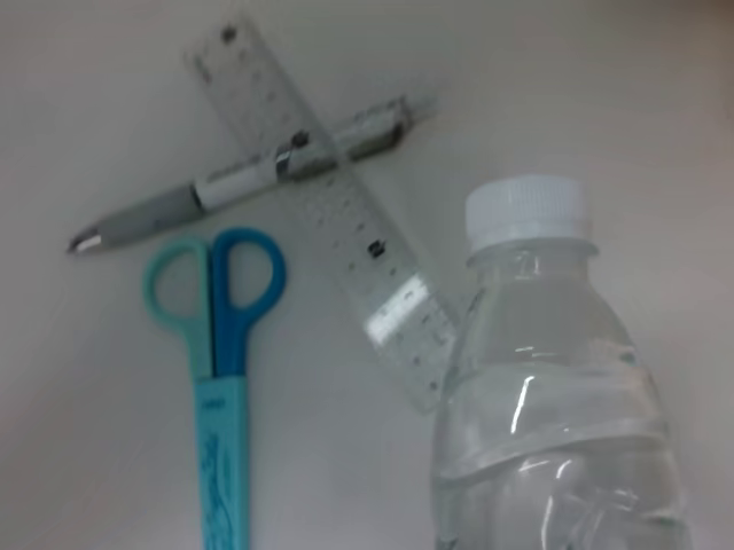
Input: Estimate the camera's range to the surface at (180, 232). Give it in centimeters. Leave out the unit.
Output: 26.2
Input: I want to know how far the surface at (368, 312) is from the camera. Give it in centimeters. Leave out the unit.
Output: 24.1
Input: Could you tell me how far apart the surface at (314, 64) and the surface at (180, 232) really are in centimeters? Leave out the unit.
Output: 8.3
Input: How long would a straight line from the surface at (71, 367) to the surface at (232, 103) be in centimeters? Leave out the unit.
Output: 11.6
